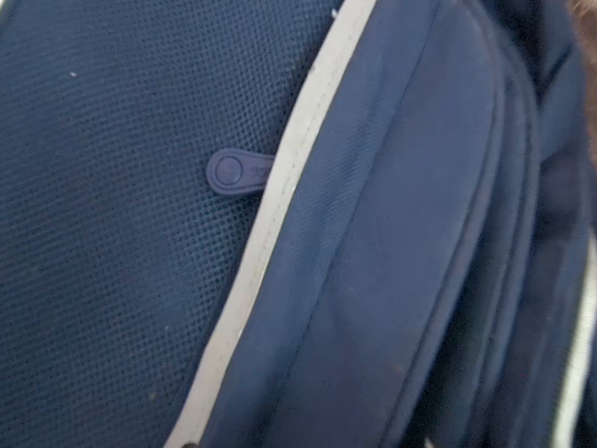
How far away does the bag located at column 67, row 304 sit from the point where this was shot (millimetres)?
103 millimetres.

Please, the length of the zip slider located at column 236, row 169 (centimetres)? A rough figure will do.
2 centimetres.

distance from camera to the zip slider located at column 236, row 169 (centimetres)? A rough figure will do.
11 centimetres.

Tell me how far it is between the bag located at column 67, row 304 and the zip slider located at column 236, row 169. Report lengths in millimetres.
59 millimetres.

